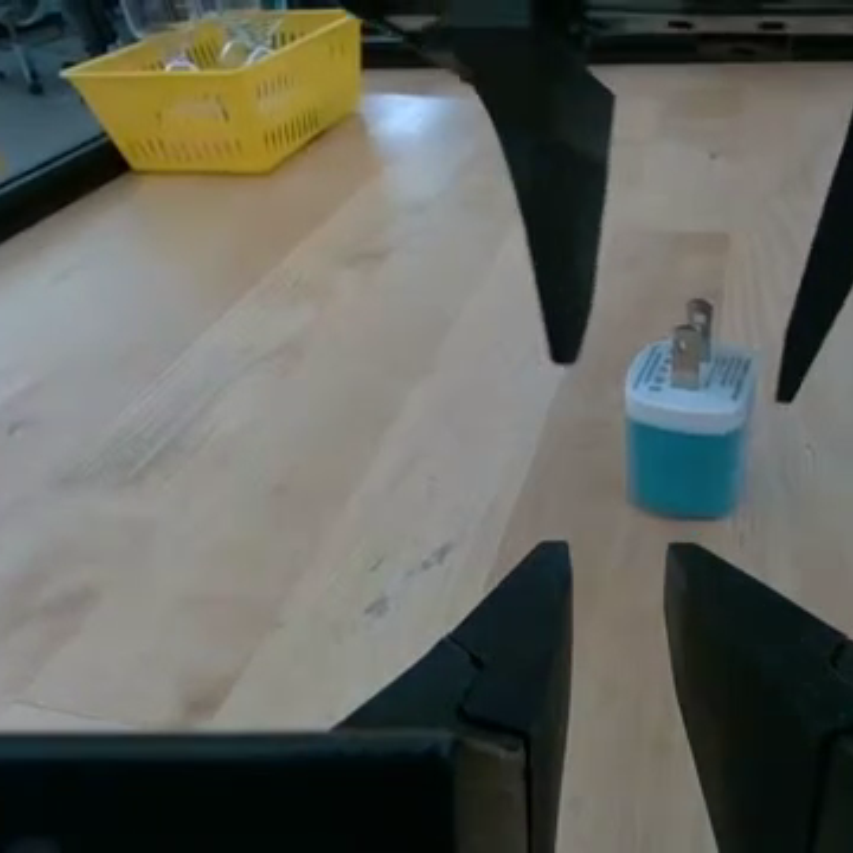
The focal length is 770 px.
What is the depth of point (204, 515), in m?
0.209
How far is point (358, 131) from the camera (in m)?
0.470
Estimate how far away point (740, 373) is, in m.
0.184
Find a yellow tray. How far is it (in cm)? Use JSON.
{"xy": [212, 119], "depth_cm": 40.2}
